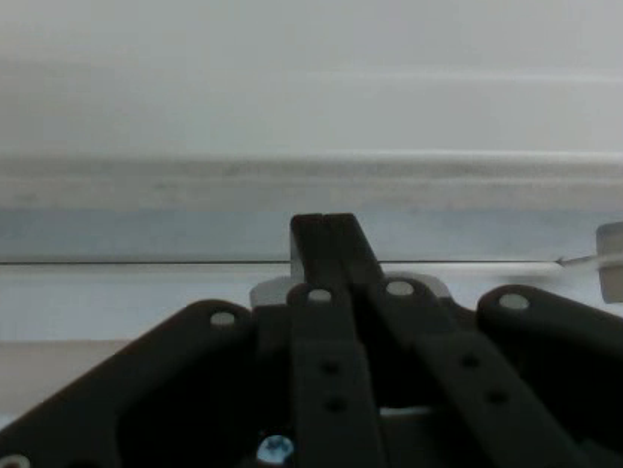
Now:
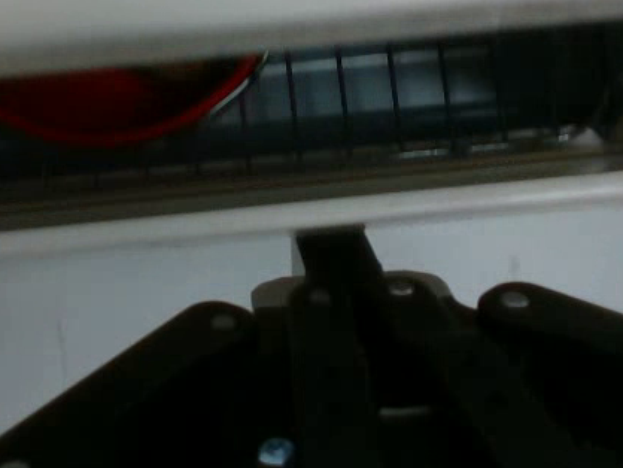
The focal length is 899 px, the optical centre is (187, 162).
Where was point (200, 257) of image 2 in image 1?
[143, 320]
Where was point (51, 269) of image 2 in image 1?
[6, 318]
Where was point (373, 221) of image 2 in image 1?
hidden
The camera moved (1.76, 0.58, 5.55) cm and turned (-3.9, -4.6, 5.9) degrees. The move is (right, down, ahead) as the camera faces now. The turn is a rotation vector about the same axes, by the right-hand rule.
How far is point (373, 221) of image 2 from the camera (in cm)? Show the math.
Same point in image 1: hidden, so can't triangulate
Estimated depth ≈ 46.1 cm
